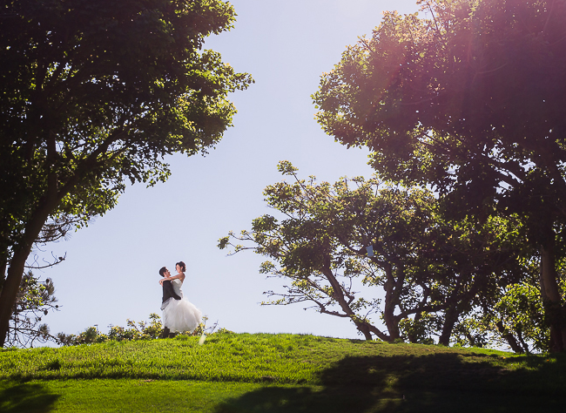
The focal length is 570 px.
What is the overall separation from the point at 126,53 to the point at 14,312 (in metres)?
16.4

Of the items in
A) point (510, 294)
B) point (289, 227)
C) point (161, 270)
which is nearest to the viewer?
point (161, 270)

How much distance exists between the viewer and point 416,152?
21.1 meters

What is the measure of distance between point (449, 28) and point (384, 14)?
2.34 metres

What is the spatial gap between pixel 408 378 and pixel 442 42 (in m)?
10.7

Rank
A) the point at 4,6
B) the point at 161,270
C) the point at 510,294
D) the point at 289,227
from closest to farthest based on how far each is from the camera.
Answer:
the point at 4,6, the point at 161,270, the point at 510,294, the point at 289,227

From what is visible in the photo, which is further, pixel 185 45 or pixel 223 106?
pixel 223 106

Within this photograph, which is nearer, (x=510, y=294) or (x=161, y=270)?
(x=161, y=270)

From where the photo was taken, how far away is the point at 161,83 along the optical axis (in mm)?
17640

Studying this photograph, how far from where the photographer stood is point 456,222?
81.8ft

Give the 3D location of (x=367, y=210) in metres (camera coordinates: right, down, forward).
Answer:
(4.51, 0.17, 30.63)

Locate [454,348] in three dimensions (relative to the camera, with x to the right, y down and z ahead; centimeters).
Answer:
(514, 424, 1764)

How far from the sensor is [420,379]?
12.3 meters

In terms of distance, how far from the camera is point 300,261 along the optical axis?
30.3m

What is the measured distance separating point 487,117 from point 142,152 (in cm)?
1189

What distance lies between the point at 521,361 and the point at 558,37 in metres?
9.21

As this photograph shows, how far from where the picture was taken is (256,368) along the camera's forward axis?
13796mm

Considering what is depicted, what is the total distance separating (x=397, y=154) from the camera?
1965cm

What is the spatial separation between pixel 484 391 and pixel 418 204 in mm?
19755

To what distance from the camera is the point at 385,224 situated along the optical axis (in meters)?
29.5

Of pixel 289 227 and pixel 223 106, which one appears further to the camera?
pixel 289 227

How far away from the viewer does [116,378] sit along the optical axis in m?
12.9

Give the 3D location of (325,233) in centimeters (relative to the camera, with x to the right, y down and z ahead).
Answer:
(224, 138, 3066)
